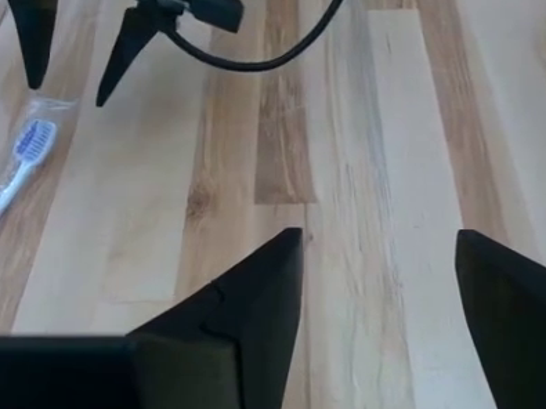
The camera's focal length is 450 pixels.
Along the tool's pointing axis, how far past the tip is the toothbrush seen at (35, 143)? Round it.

7 inches

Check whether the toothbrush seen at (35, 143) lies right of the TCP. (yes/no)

no

